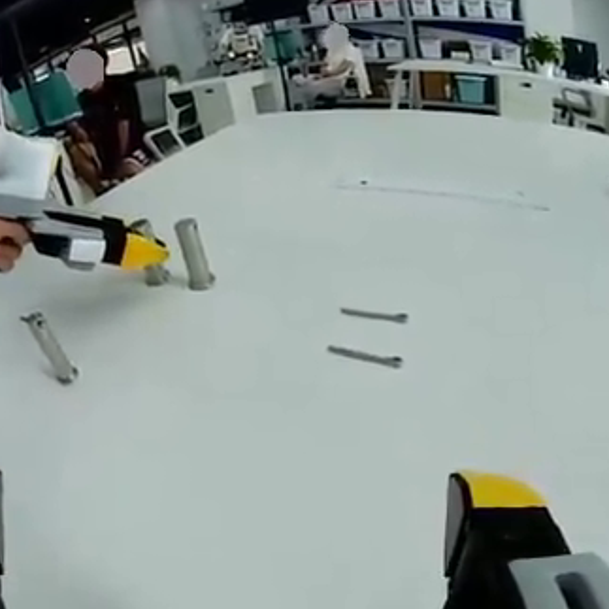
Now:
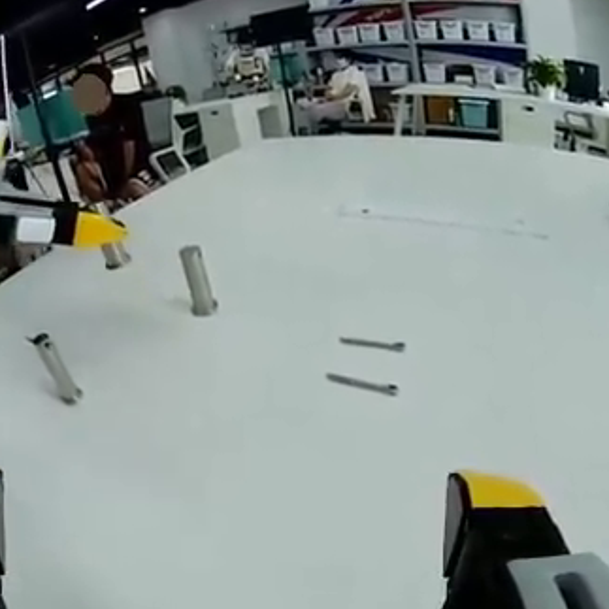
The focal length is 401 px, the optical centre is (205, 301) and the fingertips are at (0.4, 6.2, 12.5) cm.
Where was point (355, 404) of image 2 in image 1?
[358, 377]
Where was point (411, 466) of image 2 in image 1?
[415, 443]
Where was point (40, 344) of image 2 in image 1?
[33, 322]
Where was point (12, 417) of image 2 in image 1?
[8, 401]
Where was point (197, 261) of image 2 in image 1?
[192, 233]
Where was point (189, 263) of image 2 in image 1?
[185, 236]
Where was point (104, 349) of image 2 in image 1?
[101, 327]
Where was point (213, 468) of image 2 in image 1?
[213, 447]
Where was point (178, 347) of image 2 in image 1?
[175, 323]
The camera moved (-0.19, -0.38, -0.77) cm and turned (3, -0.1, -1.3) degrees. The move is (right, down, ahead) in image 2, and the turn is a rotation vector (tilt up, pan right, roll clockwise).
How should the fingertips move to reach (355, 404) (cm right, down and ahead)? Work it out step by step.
In image 1: (358, 377)
Lens distortion: too large to triangulate
Depth by eye ≈ 24.6 cm
Right of the camera ≈ 9.9 cm
Down from the camera ≈ 6.8 cm
Offset = (right, down, depth) - fingertips = (9.9, 6.8, 24.6) - (0.4, 6.2, 12.5) = (9.5, 0.6, 12.1) cm
Would the fingertips close on that exact spot? no
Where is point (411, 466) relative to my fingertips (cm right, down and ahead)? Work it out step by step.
In image 1: (415, 443)
Lens distortion: too large to triangulate
Depth by eye ≈ 19.3 cm
Right of the camera ≈ 11.8 cm
Down from the camera ≈ 9.4 cm
Offset = (right, down, depth) - fingertips = (11.8, 9.4, 19.3) - (0.4, 6.2, 12.5) = (11.4, 3.2, 6.8) cm
Would the fingertips close on that exact spot? no
